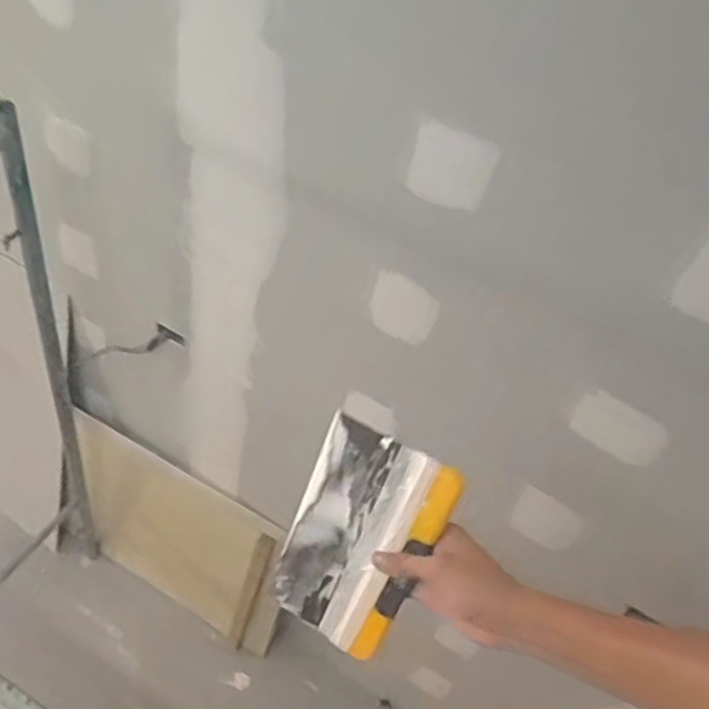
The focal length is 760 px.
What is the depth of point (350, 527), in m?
0.67
